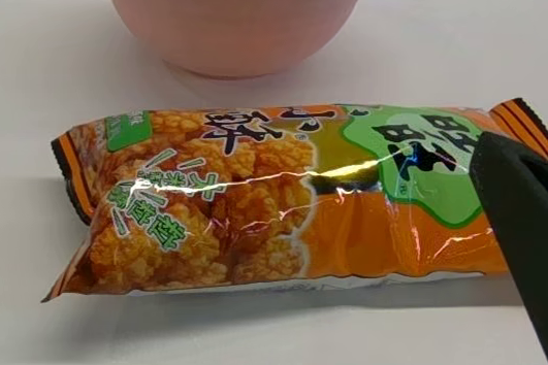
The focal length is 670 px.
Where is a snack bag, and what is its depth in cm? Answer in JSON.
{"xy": [287, 195], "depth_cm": 23.3}
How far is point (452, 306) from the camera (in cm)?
25.0
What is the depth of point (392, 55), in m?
0.389
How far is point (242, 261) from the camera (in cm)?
23.0
